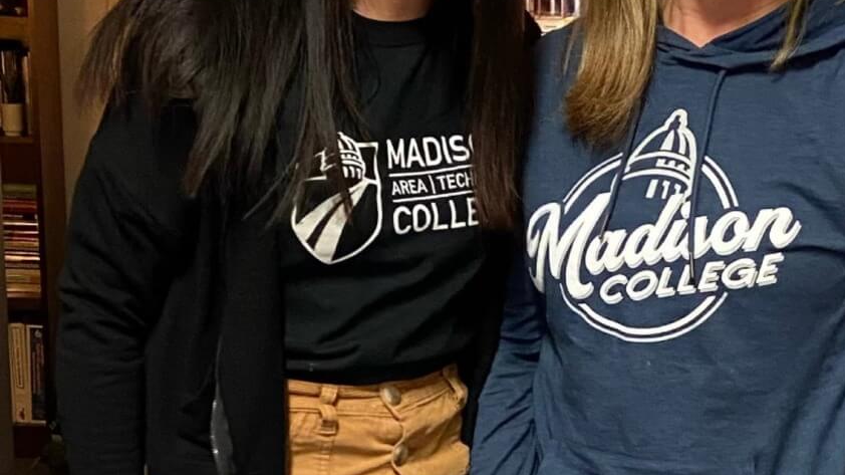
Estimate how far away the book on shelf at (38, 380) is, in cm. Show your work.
Edge pixels: (39, 325), (40, 421)
Physical size ≈ 28.6 cm
Size in the image = √((40 − 39)² + (421 − 325)²) = 96 px
Focal length ≈ 1150 px
Distance from the camera = focal length × physical size ÷ size in the image = 1150 × 28.6 ÷ 96 = 342.6 cm
